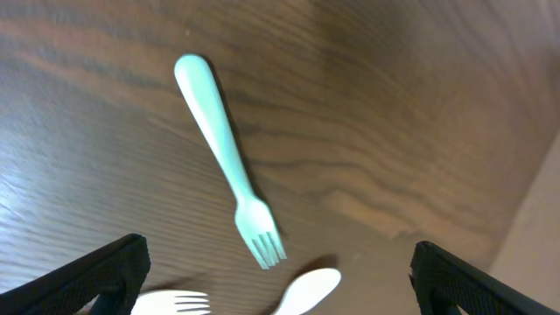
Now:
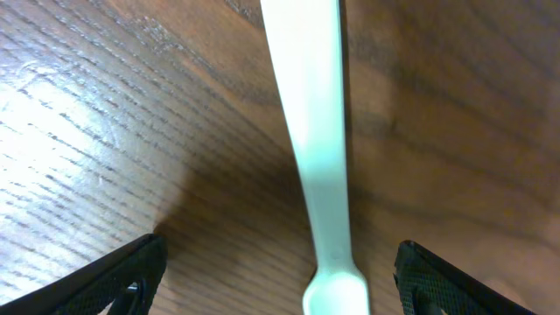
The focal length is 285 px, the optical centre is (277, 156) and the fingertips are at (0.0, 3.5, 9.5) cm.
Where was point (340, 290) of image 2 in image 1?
[254, 213]
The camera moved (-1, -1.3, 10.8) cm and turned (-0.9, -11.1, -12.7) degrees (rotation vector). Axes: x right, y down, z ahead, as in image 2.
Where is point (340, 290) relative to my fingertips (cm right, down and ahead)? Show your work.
Same point in image 1: (254, 213)
Lens distortion: small
Corrected for the turn = (254, 213) rotated by (0.9, 11.1, 12.7) degrees = (297, 208)
Disparity in y = 208 - 290 = -82 px
Pixels from centre = 208 - 156 = 52 px
Depth = (focal length · move down - pixels from centre · move ahead) / disparity = (285 · (-1.3) - 52 · 10.8) / (-82) = (-370.5 - 561.6) / (-82) = -932.1 / (-82) = 11.4 cm
Right of the camera = (x - centre x) · depth / focal length = (340 - 277) · 11.4 / 285 = 2.5 cm
Down from the camera = (y - centre y) · depth / focal length = (290 - 156) · 11.4 / 285 = 5.4 cm
From the fingertips = (right, down, depth) - fingertips = (2.5, 5.4, 11.4) - (0.0, 3.5, 9.5) = (2.5, 1.9, 1.9) cm
Would closing now pinch that exact spot? no
